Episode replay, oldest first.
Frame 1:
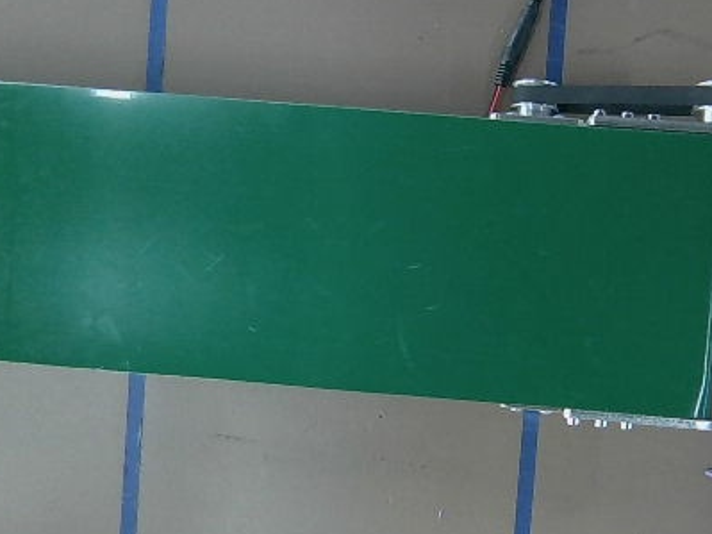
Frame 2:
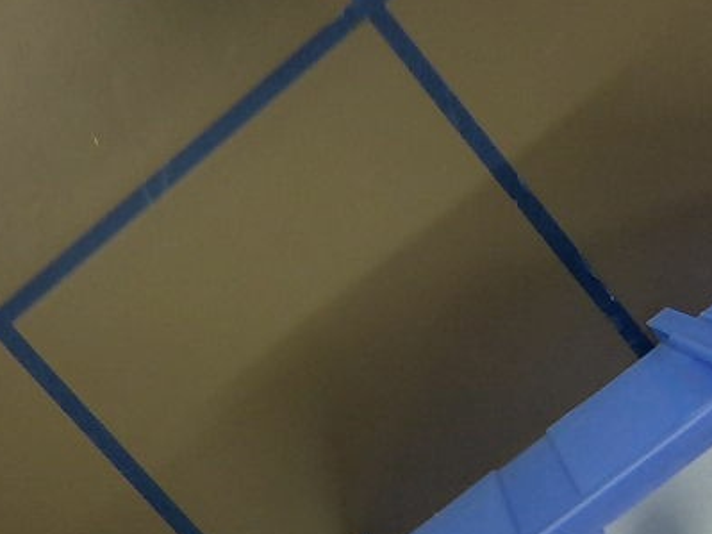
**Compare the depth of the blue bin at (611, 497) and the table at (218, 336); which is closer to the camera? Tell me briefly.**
Should be the blue bin.

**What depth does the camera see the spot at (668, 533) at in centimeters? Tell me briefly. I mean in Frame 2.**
That's 38.8 cm.

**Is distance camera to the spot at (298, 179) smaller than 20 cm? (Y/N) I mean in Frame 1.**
N

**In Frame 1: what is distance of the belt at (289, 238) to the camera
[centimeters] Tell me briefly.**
44.1 cm or so.

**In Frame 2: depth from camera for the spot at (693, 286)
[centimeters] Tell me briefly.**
39.7 cm, roughly.

